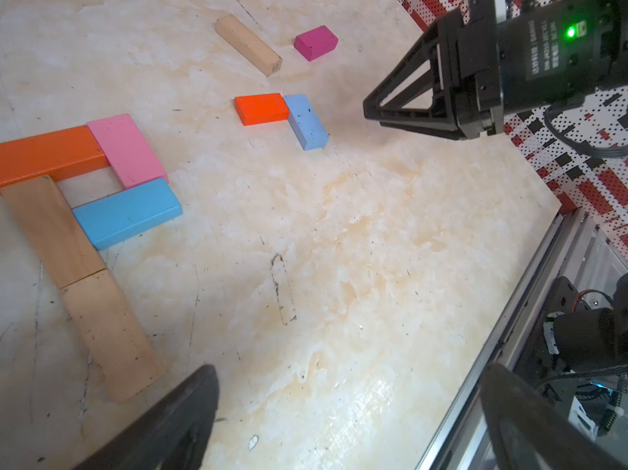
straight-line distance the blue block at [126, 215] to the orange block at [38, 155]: 2.6 inches
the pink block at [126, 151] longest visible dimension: 2.4 inches
